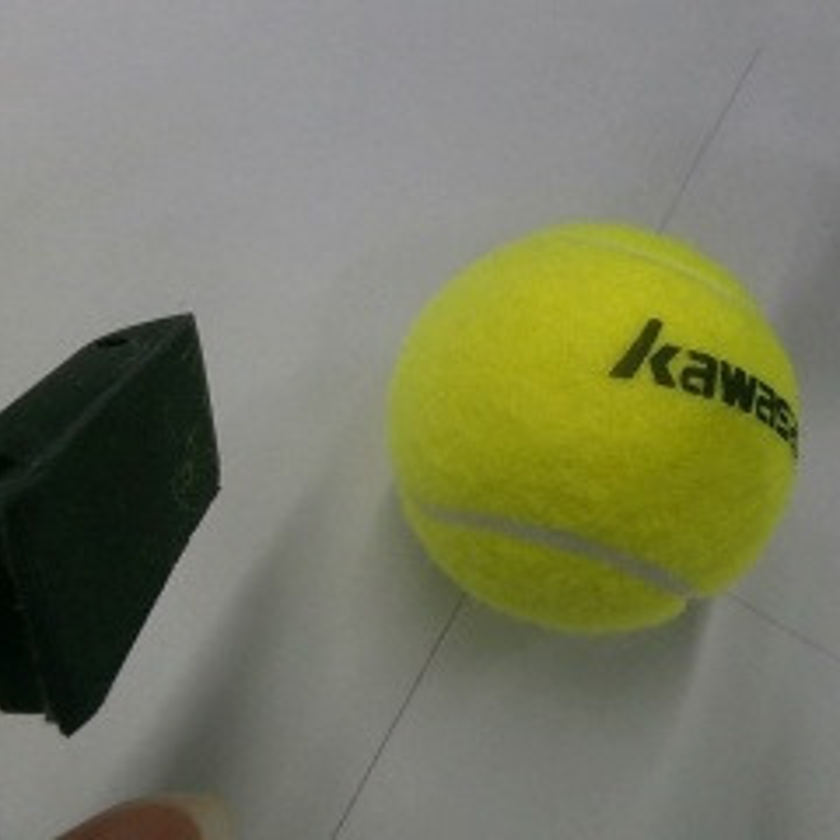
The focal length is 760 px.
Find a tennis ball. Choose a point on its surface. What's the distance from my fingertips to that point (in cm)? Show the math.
Where the fingertips would meet: at (522, 386), depth ~ 10.8 cm
Tennis ball: at (596, 393), depth ~ 9.7 cm
Forward = object depth - fingertip depth = 9.7 - 10.8 = -1.1 cm
Right of the fingertips ~ 0.9 cm
Down from the fingertips ~ 0.1 cm
Distance = sqrt(forward**2 + right**2 + down**2) = sqrt((-1.1)**2 + 0.9**2 + 0.1**2) = 1.4 cm
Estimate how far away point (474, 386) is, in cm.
10.2
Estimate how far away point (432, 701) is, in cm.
13.4
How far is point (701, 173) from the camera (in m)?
0.221
